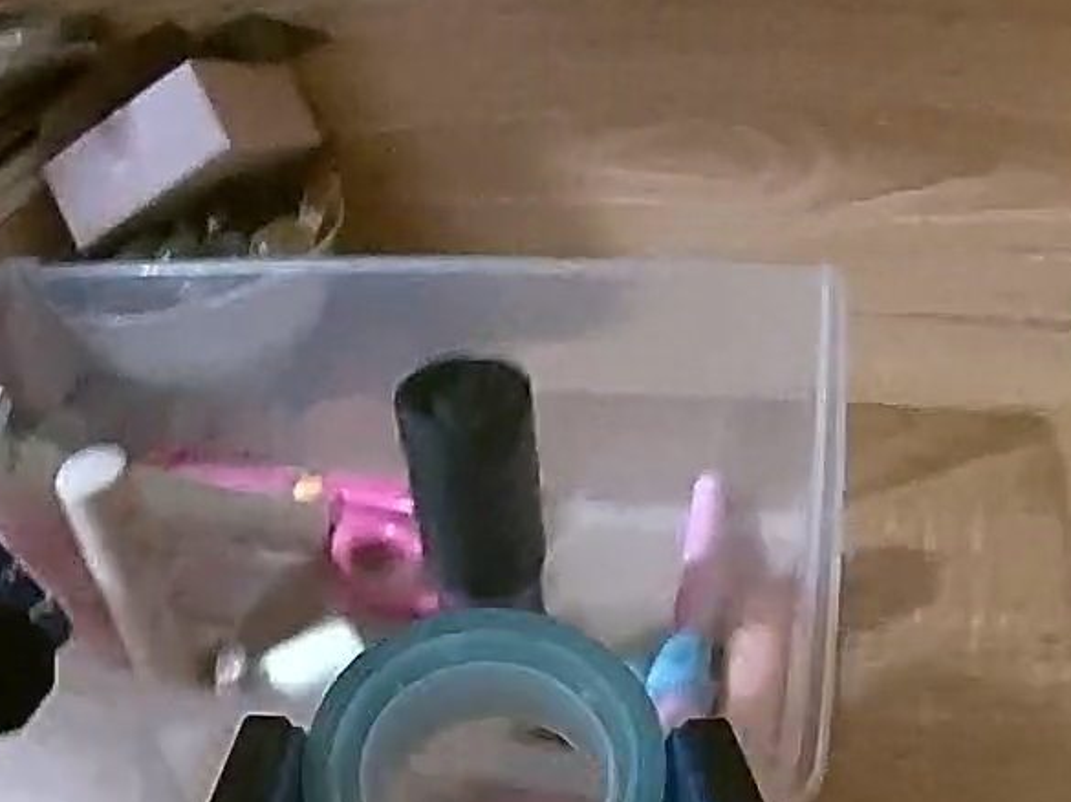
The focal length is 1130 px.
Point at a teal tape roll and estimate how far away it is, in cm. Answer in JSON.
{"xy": [473, 661], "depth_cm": 12.5}
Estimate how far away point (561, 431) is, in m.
0.316
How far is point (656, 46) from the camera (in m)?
0.356
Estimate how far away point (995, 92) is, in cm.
32.8
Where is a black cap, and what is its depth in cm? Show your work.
Location: (462, 412)
Endpoints: (410, 489), (538, 479)
Size in the image = √((538 - 410)² + (489 - 479)²) = 128 px
Physical size ≈ 2.4 cm
Depth = focal length · physical size / size in the image = 1130 · 2.4 / 128 = 21.2 cm
